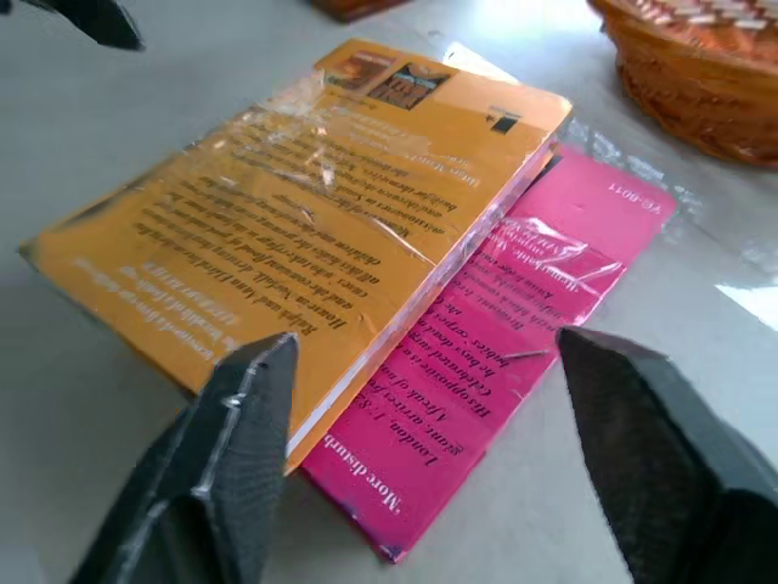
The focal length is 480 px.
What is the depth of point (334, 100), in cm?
23.5
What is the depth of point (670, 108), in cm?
27.4
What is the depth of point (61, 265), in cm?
17.5
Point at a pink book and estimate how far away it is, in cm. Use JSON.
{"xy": [395, 456], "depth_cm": 15.0}
